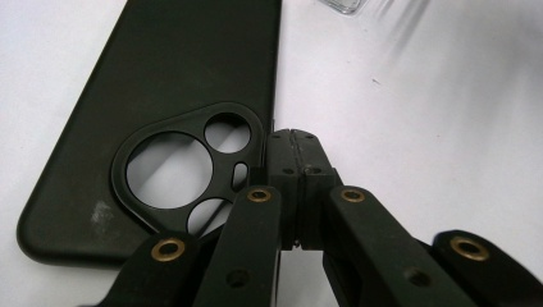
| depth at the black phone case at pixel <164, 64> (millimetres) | 124 |
